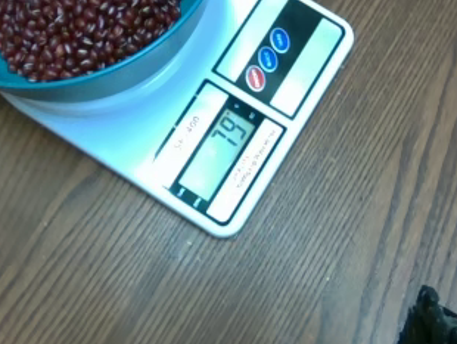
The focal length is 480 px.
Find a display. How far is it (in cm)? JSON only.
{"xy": [229, 136], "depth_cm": 27.6}
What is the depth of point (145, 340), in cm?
26.8
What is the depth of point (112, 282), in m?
0.28
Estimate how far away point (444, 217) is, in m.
0.27
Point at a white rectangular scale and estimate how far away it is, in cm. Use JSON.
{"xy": [192, 133], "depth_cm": 27.6}
